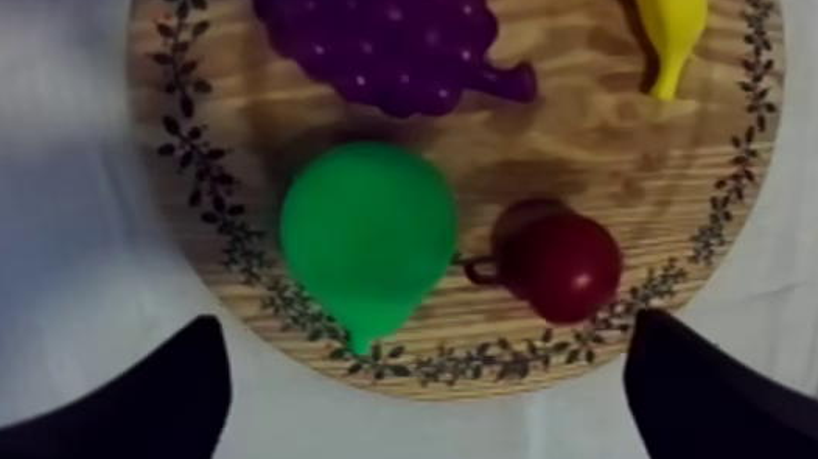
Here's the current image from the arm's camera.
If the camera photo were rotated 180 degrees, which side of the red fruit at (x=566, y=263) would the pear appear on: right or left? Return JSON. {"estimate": "right"}
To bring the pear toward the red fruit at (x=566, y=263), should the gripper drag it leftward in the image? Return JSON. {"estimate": "no"}
